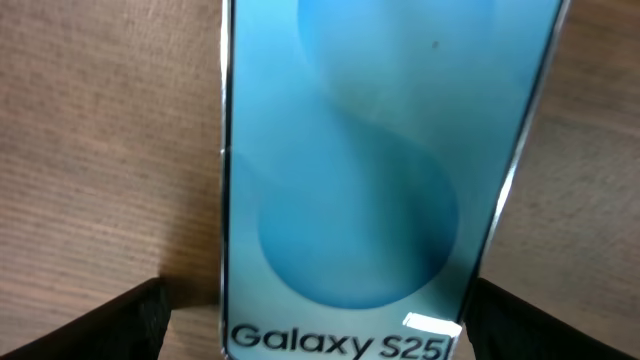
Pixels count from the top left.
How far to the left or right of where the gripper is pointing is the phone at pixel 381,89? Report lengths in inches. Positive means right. 0.5
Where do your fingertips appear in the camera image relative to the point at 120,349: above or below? above
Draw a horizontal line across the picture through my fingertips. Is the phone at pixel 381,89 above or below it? above
